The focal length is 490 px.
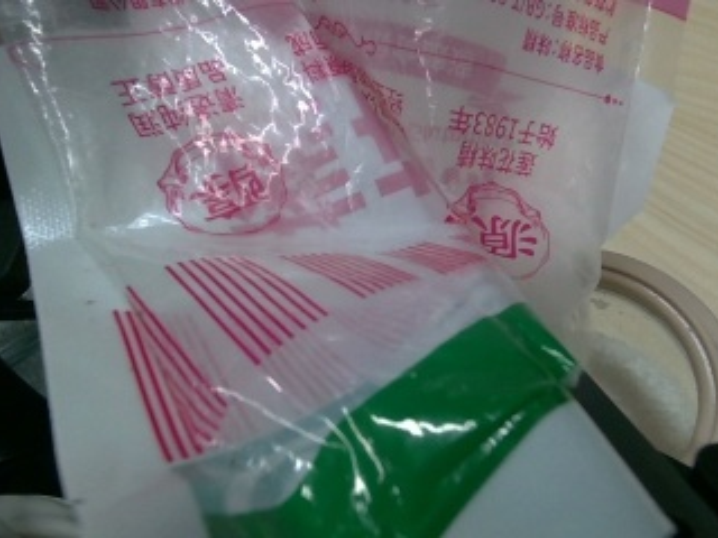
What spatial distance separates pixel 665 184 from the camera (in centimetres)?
24.2

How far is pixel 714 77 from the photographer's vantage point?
0.268 m

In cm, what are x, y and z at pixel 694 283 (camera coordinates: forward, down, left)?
(20.7, 0.7, -15.2)

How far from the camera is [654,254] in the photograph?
22.2cm

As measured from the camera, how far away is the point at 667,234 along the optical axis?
22.5cm

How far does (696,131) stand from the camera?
0.252 metres

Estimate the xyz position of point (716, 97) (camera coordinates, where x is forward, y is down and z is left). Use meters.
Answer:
(0.259, -0.098, -0.204)

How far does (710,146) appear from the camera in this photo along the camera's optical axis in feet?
0.796

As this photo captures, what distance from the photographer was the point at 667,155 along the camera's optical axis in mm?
251

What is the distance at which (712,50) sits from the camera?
280 millimetres

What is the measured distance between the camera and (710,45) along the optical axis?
0.283 metres
